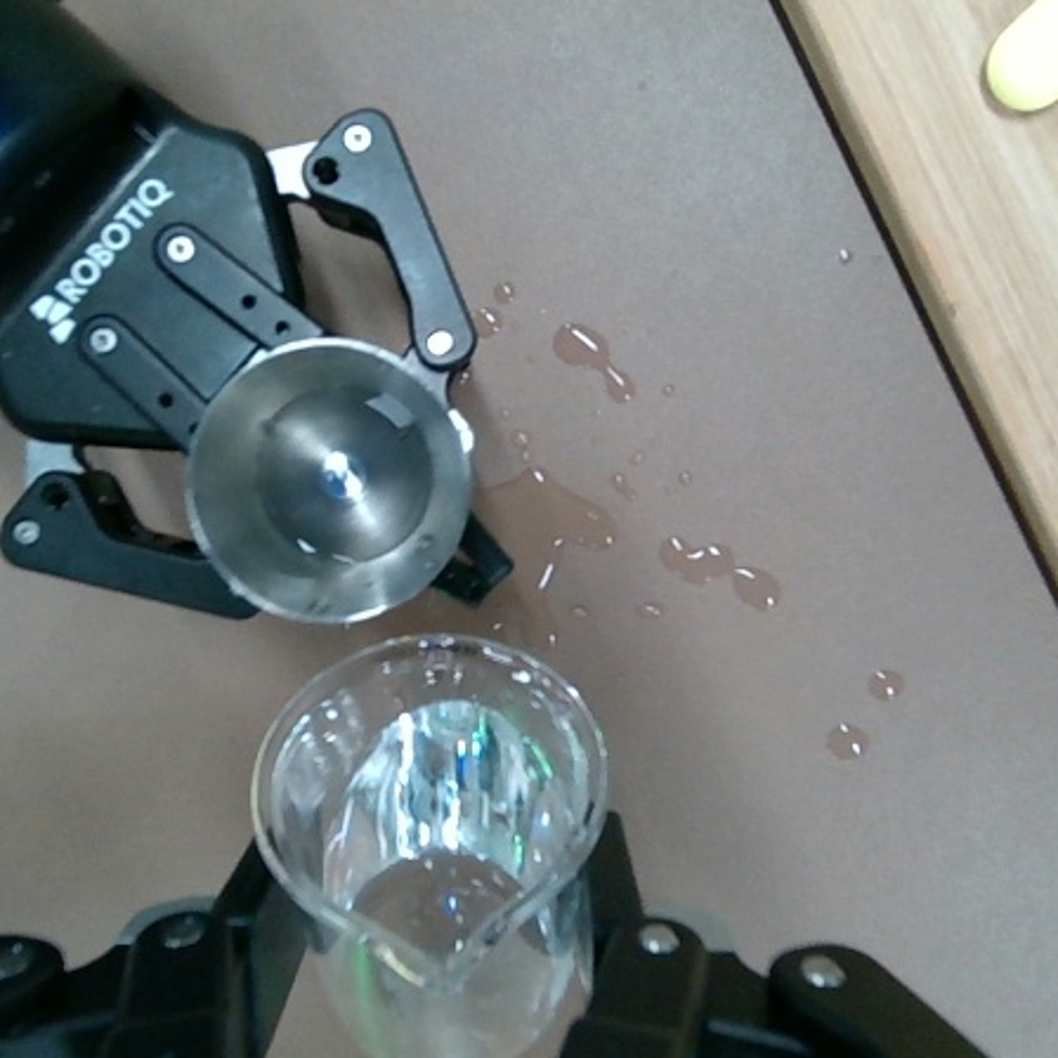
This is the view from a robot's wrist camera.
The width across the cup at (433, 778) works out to 52 mm.
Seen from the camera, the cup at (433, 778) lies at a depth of 147 mm.
